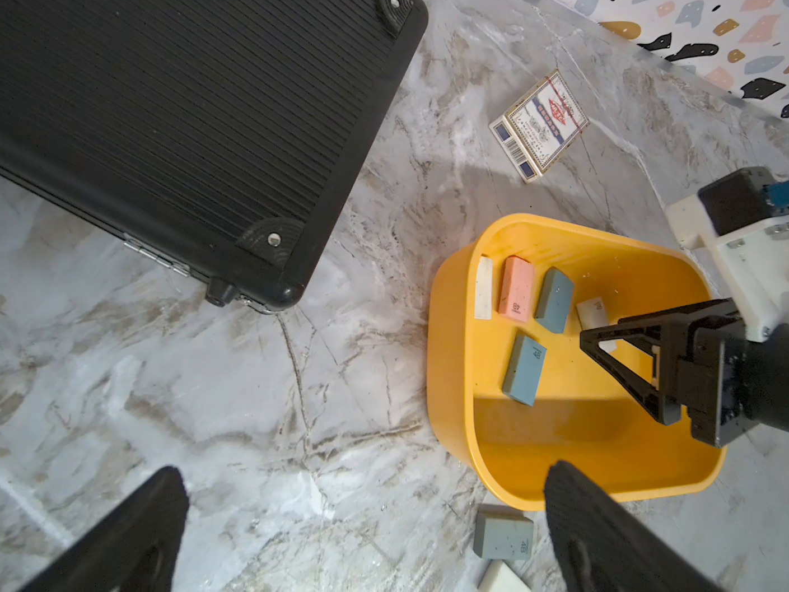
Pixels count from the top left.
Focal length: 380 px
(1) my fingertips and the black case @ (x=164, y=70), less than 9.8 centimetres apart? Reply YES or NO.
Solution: NO
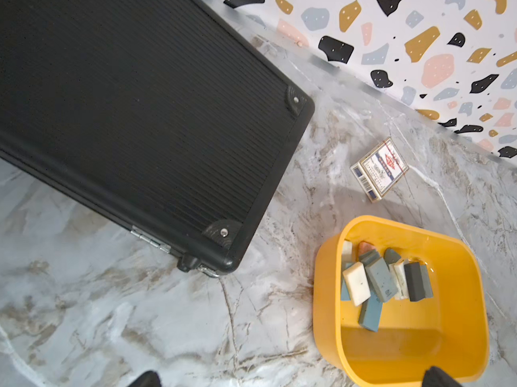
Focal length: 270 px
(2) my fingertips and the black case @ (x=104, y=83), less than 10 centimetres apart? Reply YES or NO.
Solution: NO
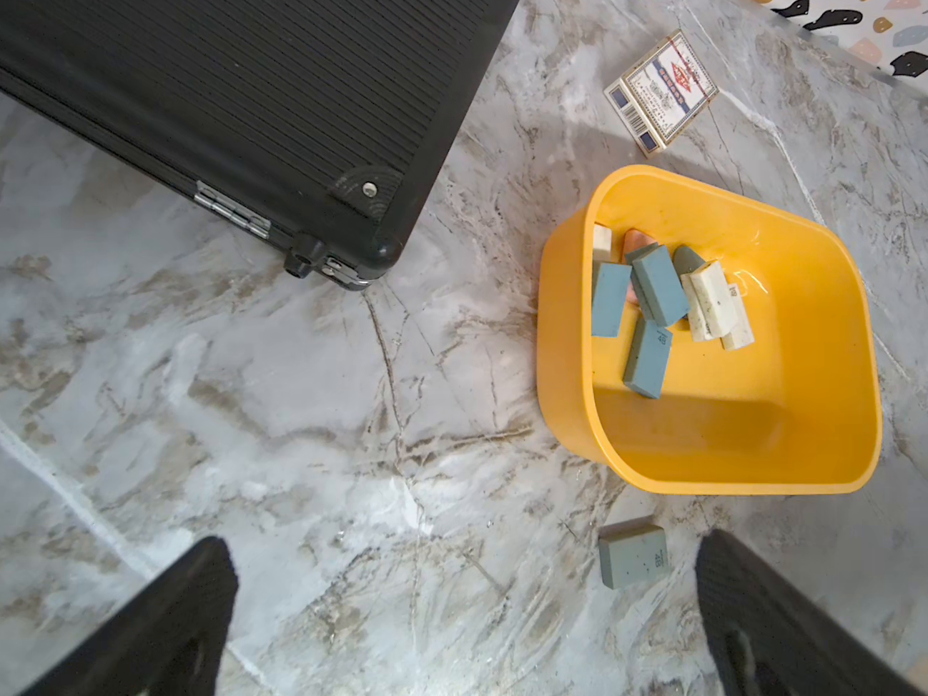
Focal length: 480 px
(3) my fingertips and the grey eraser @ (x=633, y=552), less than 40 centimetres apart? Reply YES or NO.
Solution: YES
